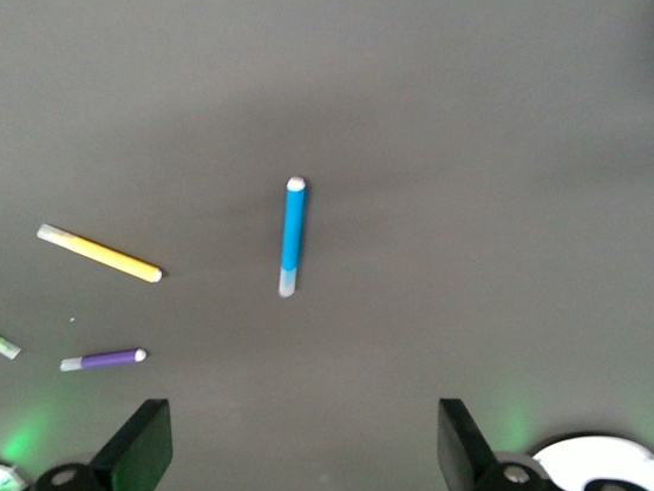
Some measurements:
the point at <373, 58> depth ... 13.3 inches
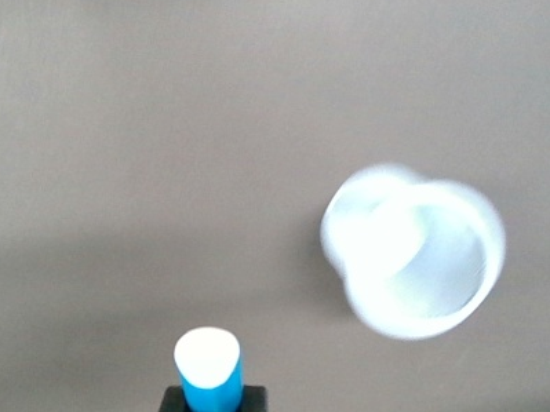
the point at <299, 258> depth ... 16.1 inches
